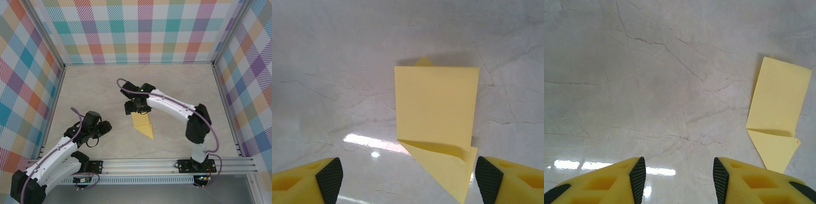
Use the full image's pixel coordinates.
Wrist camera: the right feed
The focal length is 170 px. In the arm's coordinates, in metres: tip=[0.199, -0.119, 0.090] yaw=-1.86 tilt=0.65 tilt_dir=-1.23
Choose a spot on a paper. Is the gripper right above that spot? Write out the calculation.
Paper: at (778, 106)
Spot straight below the gripper: (636, 134)
Gap right in the image ≈ 0.207 m
Gap up in the image ≈ 0.015 m
Image right, in the arm's axes = (cos(yaw), sin(yaw)) = (cos(-1.86), sin(-1.86)) = (-0.285, -0.958)
Image up, in the arm's axes = (-sin(yaw), cos(yaw)) = (0.958, -0.285)
Move = gap right × image right + gap up × image up = 0.207 × (-0.285, -0.958) + 0.015 × (0.958, -0.285) = (-0.045, -0.203) m
Target = tip + move = (0.199, -0.119) + (-0.045, -0.203) = (0.154, -0.322) m
Length of the move = √((-0.045)² + (-0.203)²) = 0.208 m
Lined up (within 0.02 m)? 0.208 ≥ 0.02, so no
